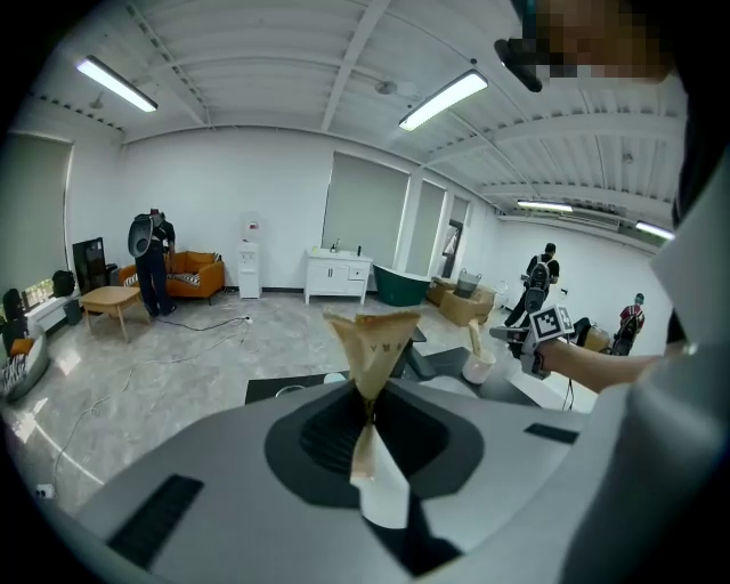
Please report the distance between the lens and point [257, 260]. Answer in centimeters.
In camera coordinates, point [257, 260] has a depth of 227.5cm.
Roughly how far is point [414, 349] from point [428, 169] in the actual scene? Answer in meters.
As the crow flies, point [414, 349] to point [428, 169] is 3.885m.
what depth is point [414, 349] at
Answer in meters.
Seen from the camera, point [414, 349] lies at a depth of 0.432m.
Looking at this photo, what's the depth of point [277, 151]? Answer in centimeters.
Measured from the camera, point [277, 151] is 205.7cm away.
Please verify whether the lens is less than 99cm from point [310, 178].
no
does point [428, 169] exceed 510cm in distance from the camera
no
